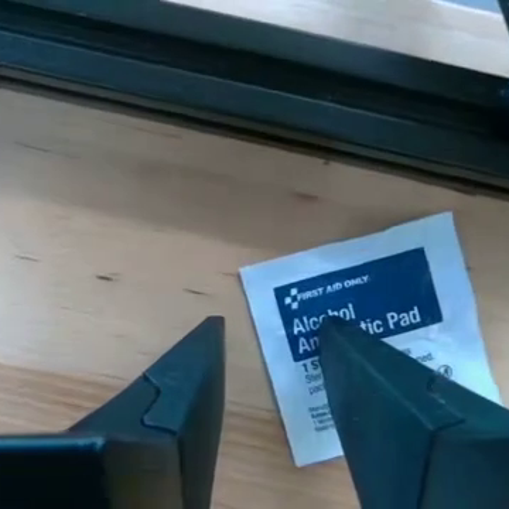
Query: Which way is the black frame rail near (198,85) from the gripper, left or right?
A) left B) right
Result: A)
